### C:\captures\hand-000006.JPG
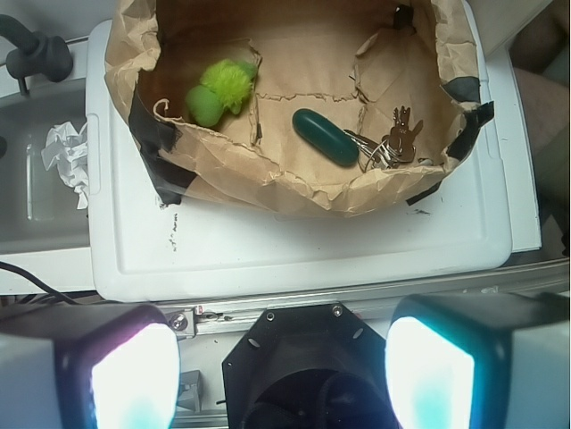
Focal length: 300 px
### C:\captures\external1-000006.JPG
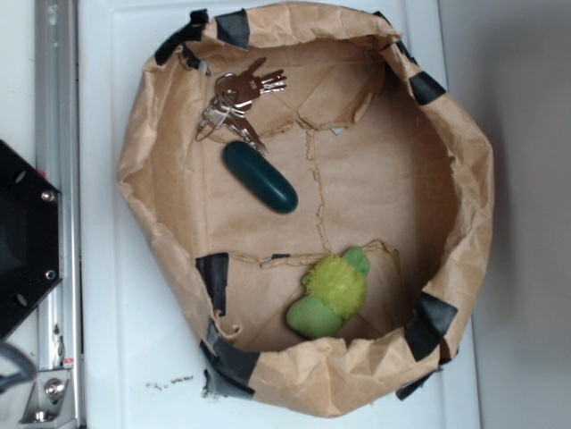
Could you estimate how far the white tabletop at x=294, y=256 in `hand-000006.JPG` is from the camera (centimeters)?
~27.7 cm
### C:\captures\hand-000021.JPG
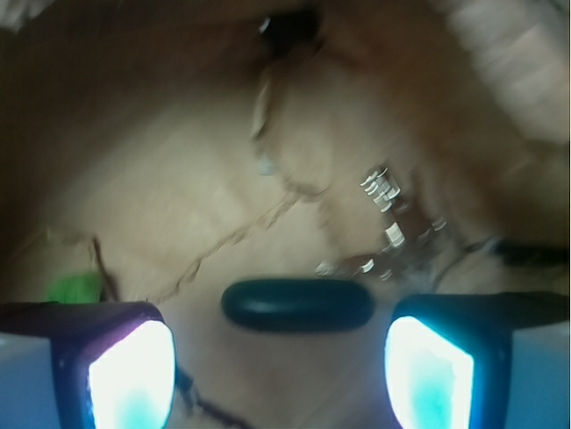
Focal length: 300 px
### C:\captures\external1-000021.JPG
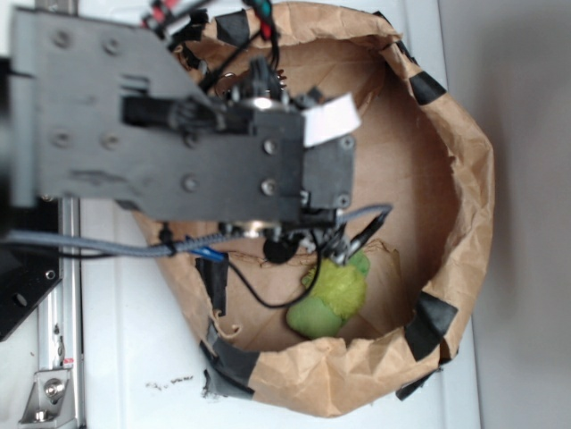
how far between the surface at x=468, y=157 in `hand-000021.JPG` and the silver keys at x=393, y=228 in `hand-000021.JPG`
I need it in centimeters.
~5.1 cm
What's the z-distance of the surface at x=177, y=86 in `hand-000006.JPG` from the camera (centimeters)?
~28.8 cm
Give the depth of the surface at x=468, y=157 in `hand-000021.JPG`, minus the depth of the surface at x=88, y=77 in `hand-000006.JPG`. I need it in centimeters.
-15.1 cm
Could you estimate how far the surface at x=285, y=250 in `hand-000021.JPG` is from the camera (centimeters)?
~15.2 cm
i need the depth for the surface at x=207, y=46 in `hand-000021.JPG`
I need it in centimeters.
~15.5 cm
